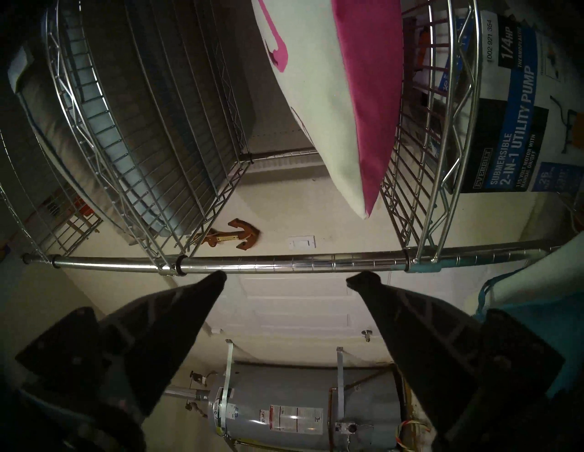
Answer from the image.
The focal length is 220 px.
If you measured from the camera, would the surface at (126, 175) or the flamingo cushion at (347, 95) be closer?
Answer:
The flamingo cushion at (347, 95)
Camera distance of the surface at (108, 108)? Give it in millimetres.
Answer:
About 229 millimetres
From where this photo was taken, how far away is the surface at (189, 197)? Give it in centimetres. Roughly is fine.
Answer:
About 40 centimetres
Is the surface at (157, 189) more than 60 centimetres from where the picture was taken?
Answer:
Nope
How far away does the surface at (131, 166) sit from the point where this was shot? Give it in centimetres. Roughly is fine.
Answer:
About 28 centimetres
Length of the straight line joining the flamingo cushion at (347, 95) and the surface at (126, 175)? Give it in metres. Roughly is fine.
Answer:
About 0.29 metres
